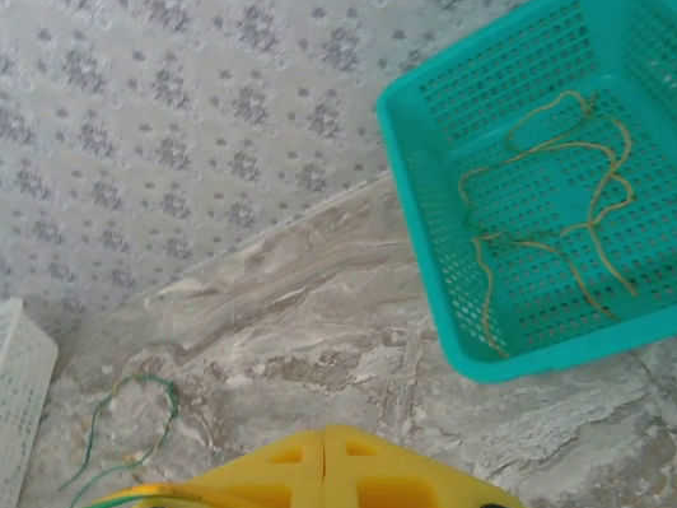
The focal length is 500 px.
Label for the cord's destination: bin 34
Can you tell if point (181, 359) is more than 10 inches away from the camera? Answer yes or no. -> Yes.
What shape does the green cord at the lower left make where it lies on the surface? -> It curves round into an open loop.
Quick one: depth of point (59, 8)? In inches, please. Leave out the unit. -> 17.7
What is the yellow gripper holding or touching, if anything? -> It has a thin green and yellow cord or wire at its jaws.
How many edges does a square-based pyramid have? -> Eight edges
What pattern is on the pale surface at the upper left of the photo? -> Small grey-purple flowers
In this image, which is closer: point (547, 288) or the teal basket seen at (570, 345)? -> teal basket seen at (570, 345)
how far away is point (237, 279) from the camera in this shot
In inches, please. Leave out the unit. -> 26.2
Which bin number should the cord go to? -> The cord should go to bin 34.
